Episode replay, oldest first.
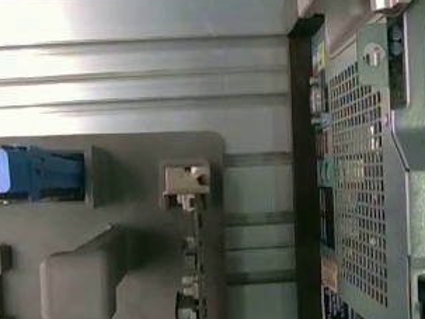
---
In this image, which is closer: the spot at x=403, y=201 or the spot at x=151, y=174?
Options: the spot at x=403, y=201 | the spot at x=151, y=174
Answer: the spot at x=403, y=201
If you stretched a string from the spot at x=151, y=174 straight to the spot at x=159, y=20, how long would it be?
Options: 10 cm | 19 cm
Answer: 10 cm
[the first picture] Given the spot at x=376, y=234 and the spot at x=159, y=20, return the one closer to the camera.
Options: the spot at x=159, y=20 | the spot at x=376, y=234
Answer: the spot at x=376, y=234
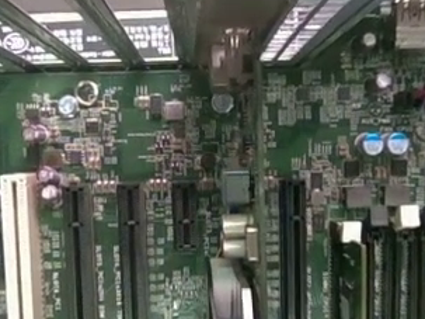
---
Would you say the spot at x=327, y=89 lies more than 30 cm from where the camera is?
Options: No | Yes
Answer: No
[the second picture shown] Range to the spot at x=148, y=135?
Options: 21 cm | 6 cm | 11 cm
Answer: 21 cm
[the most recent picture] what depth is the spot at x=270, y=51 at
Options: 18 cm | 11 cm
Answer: 18 cm
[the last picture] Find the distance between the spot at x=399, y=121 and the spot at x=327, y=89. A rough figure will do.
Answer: 3 cm
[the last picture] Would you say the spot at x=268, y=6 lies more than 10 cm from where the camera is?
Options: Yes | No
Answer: Yes
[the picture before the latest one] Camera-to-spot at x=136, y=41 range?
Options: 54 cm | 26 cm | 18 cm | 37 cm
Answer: 37 cm
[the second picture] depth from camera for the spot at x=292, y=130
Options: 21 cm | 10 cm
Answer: 21 cm
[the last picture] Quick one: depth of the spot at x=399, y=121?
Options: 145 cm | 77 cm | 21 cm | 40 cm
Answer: 21 cm
